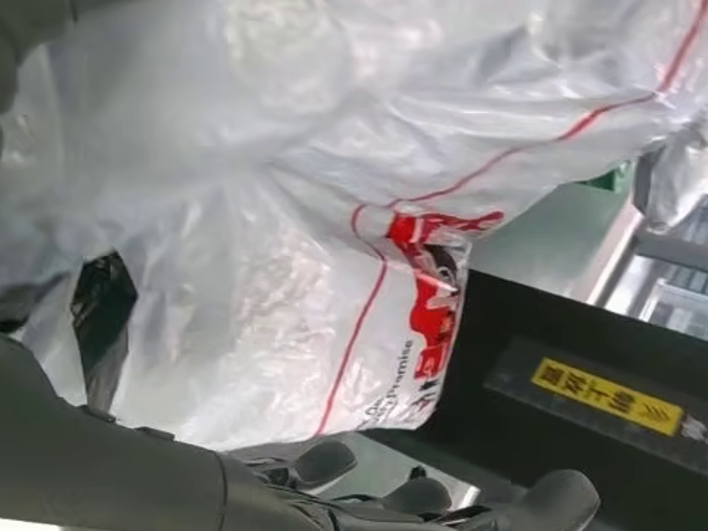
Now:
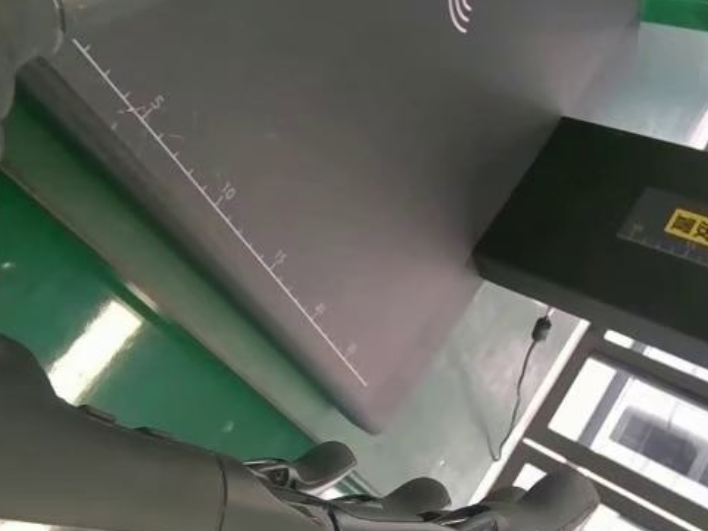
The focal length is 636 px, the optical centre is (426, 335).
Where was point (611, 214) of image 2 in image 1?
[480, 362]
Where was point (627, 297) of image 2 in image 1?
[489, 455]
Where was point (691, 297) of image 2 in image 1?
[559, 456]
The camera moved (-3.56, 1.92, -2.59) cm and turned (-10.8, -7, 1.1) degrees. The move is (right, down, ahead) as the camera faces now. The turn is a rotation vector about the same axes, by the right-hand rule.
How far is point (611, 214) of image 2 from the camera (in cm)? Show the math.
In image 1: (480, 362)
Lens distortion: small
With the camera's turn undone = (480, 362) rotated by (10.8, 7, -1.1) degrees = (560, 239)
Parallax in x = 560 − 611 = -51 px
Pixels from centre = 560 − 426 = 134 px
Depth = (focal length × move right − pixels from centre × move ahead) / parallax = (636 × (-3.56) − 134 × (-2.59)) / (-51) = (-2264.16 − (-347.06)) / (-51) = -1917.1 / (-51) = 37.6 cm
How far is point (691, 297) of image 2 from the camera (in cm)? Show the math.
In image 1: (559, 456)
Lens distortion: small
With the camera's turn undone = (559, 456) rotated by (10.8, 7, -1.1) degrees = (641, 333)
Parallax in x = 641 − 691 = -50 px
Pixels from centre = 641 − 426 = 215 px
Depth = (focal length × move right − pixels from centre × move ahead) / parallax = (636 × (-3.56) − 215 × (-2.59)) / (-50) = (-2264.16 − (-556.85)) / (-50) = -1707.31 / (-50) = 34.1 cm
